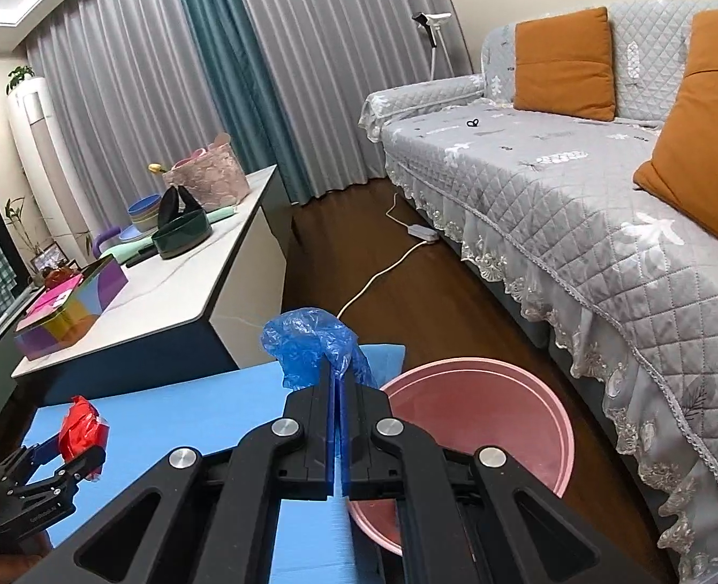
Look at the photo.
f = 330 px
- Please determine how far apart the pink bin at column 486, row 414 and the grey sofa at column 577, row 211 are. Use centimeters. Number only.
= 30.5
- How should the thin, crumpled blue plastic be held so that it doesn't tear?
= Pinch the bunched part gently.
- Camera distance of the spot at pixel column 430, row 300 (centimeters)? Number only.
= 95.4
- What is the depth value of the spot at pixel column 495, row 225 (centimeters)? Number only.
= 63.5
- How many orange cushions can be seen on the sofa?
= There are two orange cushions in view.
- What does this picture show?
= A black gripper holds crumpled blue plastic beside a pink tub in a living room with a sofa, a low table and long curtains.
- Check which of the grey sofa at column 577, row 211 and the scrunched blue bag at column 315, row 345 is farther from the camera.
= grey sofa
